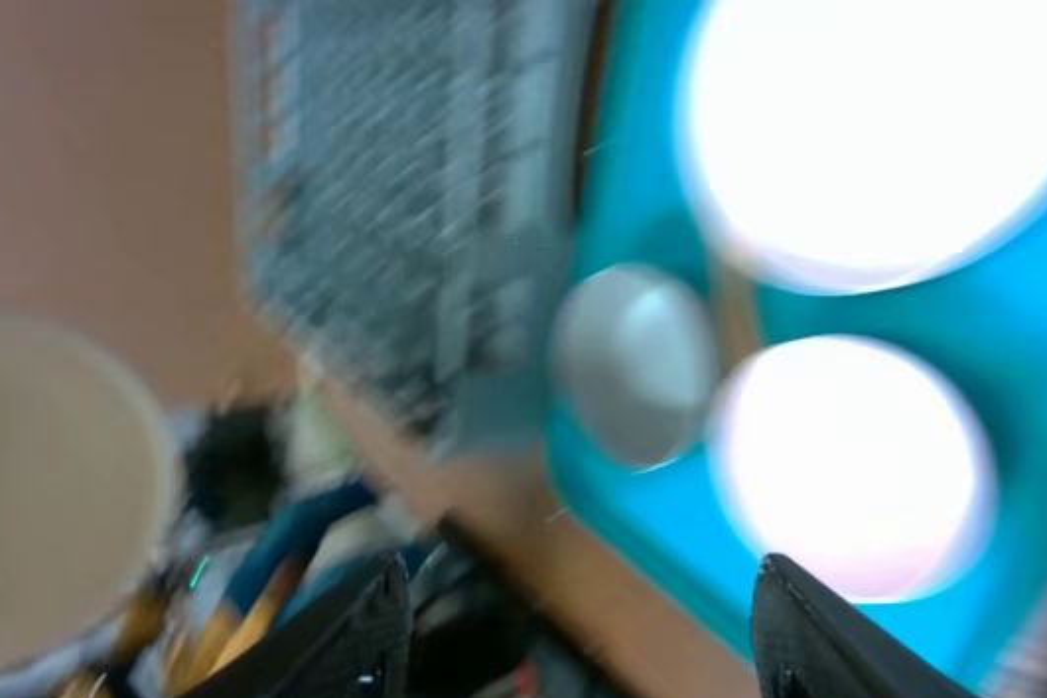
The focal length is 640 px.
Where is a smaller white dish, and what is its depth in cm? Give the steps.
Location: (633, 338)
Edges: (595, 274), (683, 451)
Size in pixels = √((683 - 595)² + (451 - 274)²) = 198 px
Physical size ≈ 11.9 cm
Depth = focal length · physical size / size in pixels = 640 · 11.9 / 198 = 38.5 cm
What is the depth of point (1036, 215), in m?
0.254
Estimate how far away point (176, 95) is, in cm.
69.4
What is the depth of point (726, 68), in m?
0.340
